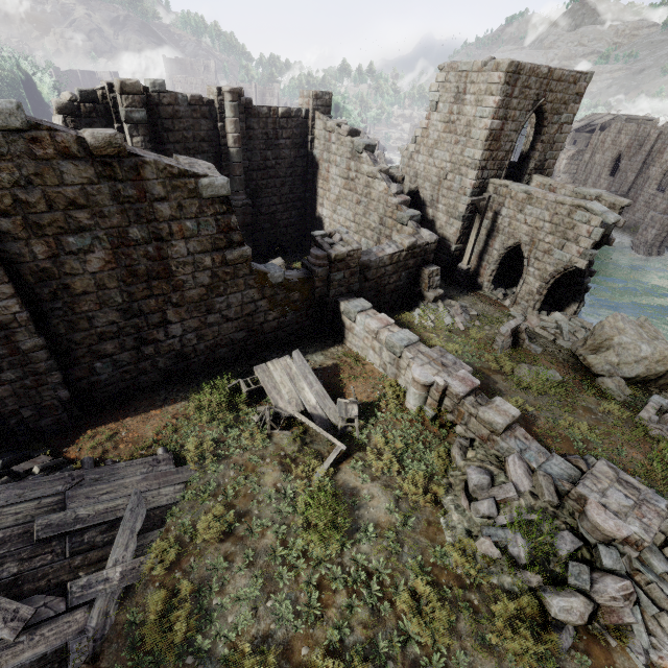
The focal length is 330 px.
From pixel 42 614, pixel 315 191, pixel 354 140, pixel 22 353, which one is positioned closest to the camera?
pixel 42 614

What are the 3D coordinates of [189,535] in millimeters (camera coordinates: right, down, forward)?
(-2905, 4058, 6711)

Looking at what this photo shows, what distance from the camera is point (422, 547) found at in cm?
668

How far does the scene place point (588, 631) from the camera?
18.5 ft

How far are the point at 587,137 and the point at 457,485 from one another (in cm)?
7623

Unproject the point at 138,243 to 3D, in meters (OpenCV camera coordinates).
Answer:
(-4.70, -2.17, 8.02)

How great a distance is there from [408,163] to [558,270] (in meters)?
10.8

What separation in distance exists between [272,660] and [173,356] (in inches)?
302

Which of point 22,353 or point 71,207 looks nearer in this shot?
point 71,207

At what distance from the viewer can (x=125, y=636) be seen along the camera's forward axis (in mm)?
5379

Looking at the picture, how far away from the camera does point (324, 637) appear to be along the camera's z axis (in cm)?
546

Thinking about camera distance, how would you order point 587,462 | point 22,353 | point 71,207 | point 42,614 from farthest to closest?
point 587,462
point 22,353
point 71,207
point 42,614

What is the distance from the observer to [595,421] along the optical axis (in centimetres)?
985

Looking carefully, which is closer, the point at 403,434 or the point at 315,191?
the point at 403,434

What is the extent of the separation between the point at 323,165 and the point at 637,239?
35550mm

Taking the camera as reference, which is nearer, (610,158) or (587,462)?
(587,462)

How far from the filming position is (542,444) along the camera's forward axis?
8789 mm

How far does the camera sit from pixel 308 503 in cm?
707

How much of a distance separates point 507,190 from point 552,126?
440 cm

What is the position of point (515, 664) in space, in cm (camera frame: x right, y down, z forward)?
(284, 518, 523)

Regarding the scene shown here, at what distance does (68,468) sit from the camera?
7.54 meters

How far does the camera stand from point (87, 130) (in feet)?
21.6

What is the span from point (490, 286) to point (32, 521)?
19681 millimetres
